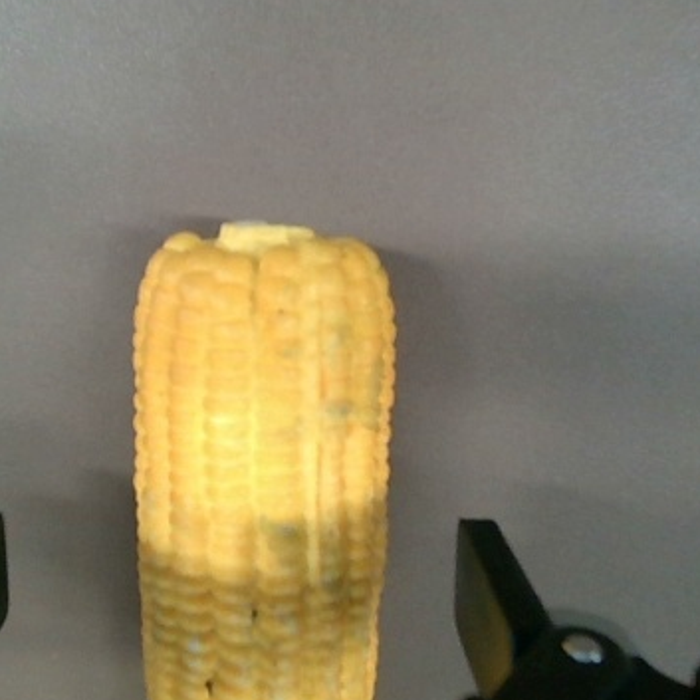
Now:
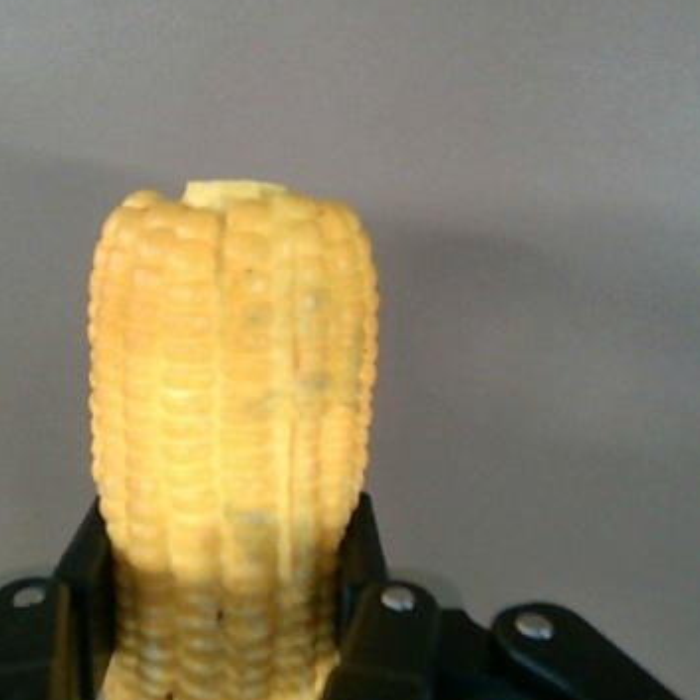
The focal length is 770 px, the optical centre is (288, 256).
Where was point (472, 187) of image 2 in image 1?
[570, 203]
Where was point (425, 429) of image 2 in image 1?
[508, 534]
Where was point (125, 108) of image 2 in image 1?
[97, 102]
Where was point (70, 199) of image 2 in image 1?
[23, 226]
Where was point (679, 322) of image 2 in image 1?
out of view
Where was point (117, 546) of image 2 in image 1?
moved
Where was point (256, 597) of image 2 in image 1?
moved
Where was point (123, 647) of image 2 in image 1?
moved
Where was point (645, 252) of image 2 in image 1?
out of view
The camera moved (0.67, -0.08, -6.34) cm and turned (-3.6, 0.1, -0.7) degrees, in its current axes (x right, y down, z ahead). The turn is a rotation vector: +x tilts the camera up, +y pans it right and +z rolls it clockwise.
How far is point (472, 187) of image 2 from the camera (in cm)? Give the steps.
In image 1: (570, 203)
Lens distortion: small
With the camera's turn undone = (570, 203) rotated by (3.6, -0.1, 0.7) degrees = (571, 158)
Shift in x = 571 - 472 = 99 px
Pixels from centre = 571 - 288 = 283 px
Depth = (focal length * move right - pixels from centre * move ahead) / shift = (770 * 0.67 - 283 * (-6.34)) / 99 = (515.9 - (-1794.22)) / 99 = 2310.12 / 99 = 23.3 cm
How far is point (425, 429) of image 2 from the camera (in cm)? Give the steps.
In image 1: (508, 534)
Lens distortion: small
With the camera's turn undone = (508, 534) rotated by (3.6, -0.1, 0.7) degrees = (499, 483)
Shift in x = 499 - 425 = 74 px
Pixels from centre = 499 - 288 = 211 px
Depth = (focal length * move right - pixels from centre * move ahead) / shift = (770 * 0.67 - 211 * (-6.34)) / 74 = (515.9 - (-1337.74)) / 74 = 1853.64 / 74 = 25.0 cm
